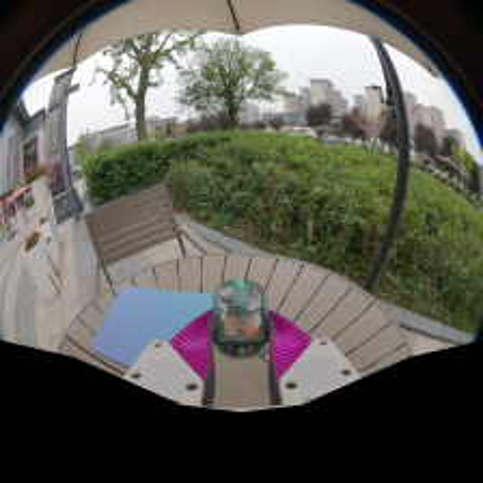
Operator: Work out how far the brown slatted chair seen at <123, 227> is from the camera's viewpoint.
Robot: Looks like 81.5 cm.
